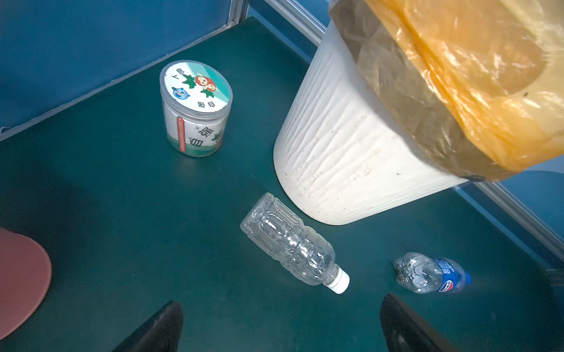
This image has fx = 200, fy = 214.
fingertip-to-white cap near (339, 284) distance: 0.195 metres
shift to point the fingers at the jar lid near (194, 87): 0.098 metres to the left; 0.084 metres up
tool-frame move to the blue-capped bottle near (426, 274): 0.239 metres to the right; 0.170 metres down; 0.164 metres forward
